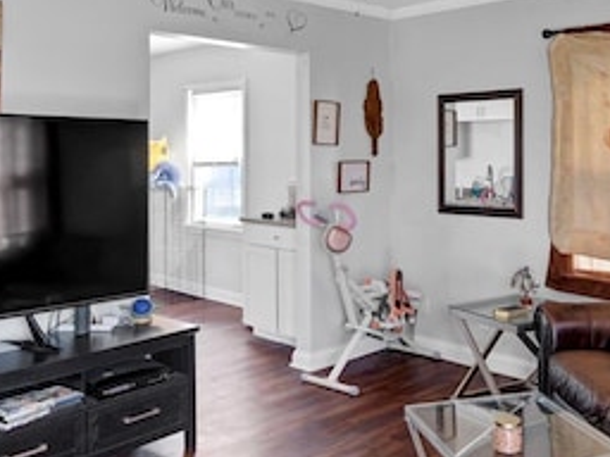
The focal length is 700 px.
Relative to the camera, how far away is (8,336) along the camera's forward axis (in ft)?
11.6

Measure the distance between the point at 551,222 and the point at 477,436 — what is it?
210 cm

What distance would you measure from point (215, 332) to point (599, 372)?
138 inches

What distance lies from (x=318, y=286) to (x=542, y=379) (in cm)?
181

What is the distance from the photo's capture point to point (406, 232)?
5.32 metres

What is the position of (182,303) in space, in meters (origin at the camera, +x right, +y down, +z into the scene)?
(-1.17, 0.70, 7.15)

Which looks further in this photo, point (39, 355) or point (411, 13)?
point (411, 13)

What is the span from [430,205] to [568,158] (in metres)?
1.19

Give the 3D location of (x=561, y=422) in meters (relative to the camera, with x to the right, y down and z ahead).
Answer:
(1.02, 0.75, 2.79)

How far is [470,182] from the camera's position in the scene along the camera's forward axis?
4880mm

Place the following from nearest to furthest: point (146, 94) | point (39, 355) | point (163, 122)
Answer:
point (39, 355) → point (146, 94) → point (163, 122)

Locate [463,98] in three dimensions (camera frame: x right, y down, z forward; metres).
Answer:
(1.13, -0.93, 4.80)

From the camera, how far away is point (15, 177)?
3.21 m

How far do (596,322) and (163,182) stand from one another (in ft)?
16.2

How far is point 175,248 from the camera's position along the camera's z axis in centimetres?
767

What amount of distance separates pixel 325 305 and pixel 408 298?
23.2 inches

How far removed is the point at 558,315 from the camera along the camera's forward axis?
3534 mm

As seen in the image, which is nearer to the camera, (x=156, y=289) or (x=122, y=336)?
(x=122, y=336)

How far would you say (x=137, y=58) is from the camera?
12.5ft

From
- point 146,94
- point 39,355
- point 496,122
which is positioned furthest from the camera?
point 496,122

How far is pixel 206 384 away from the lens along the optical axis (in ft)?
15.5

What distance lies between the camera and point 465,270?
16.3 ft

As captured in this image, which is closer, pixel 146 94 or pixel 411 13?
pixel 146 94
